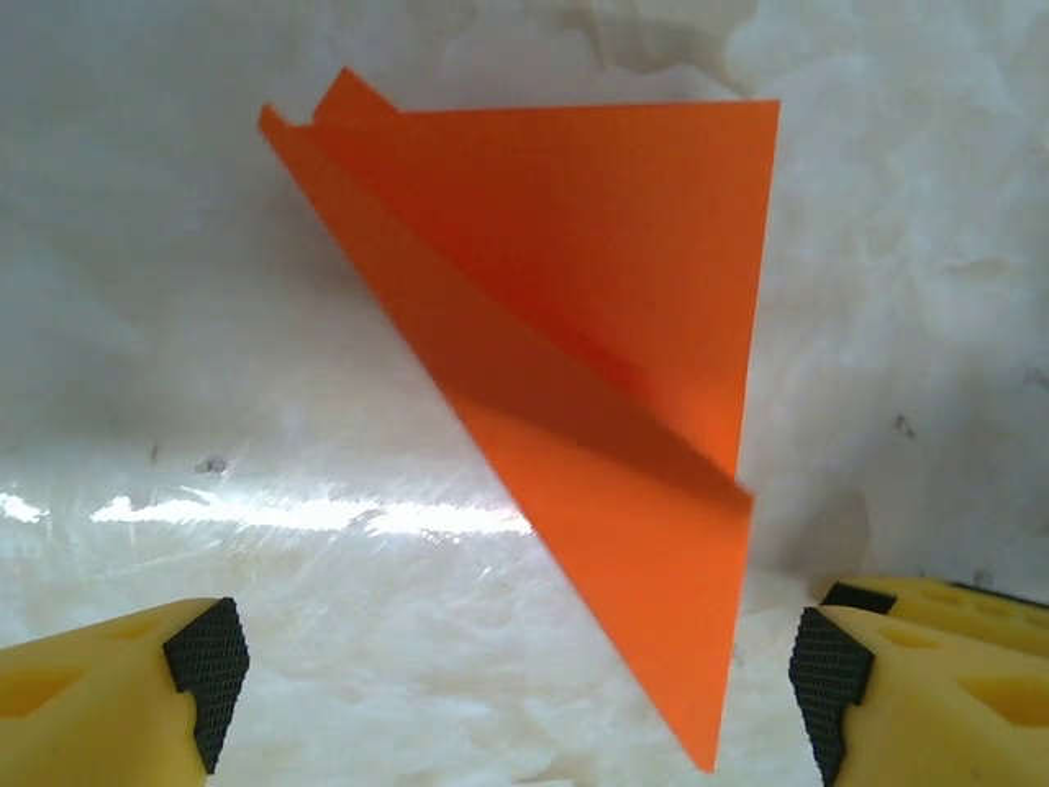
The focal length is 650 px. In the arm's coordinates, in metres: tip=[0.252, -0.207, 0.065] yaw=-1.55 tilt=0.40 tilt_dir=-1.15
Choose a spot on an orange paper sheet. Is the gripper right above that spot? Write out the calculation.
Orange paper sheet: pixel (563, 258)
Where the gripper would land: (431, 487)
Offset right in the image ≈ 0.026 m
Offset up in the image ≈ 0.049 m
Image right, in the arm's axes = (cos(yaw), sin(yaw)) = (cos(-1.55), sin(-1.55)) = (0.021, -1.000)
Image up, in the arm's axes = (-sin(yaw), cos(yaw)) = (1.000, 0.021)
Move = offset right × image right + offset up × image up = 0.026 × (0.021, -1.000) + 0.049 × (1.000, 0.021) = (0.050, -0.025) m
Goal = tip + move = (0.252, -0.207) + (0.050, -0.025) = (0.302, -0.232) m
Distance to move = √(0.050² + (-0.025)²) = 0.056 m
Lined up (within 0.02 m)? 0.056 ≥ 0.02, so no
